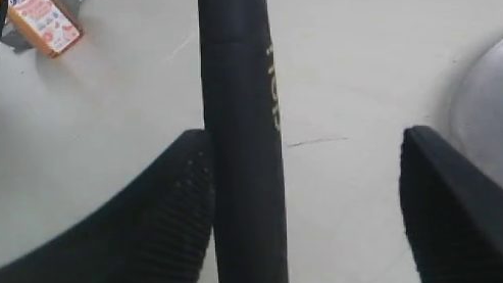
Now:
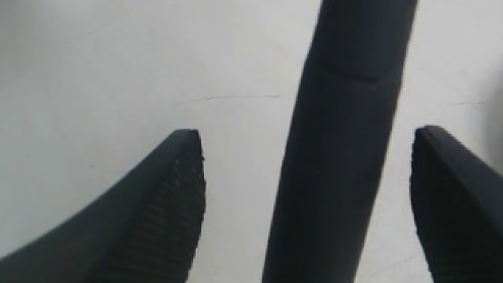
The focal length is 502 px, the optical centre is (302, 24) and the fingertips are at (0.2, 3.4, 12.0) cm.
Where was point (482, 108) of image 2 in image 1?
[429, 120]
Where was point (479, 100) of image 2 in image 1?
[425, 114]
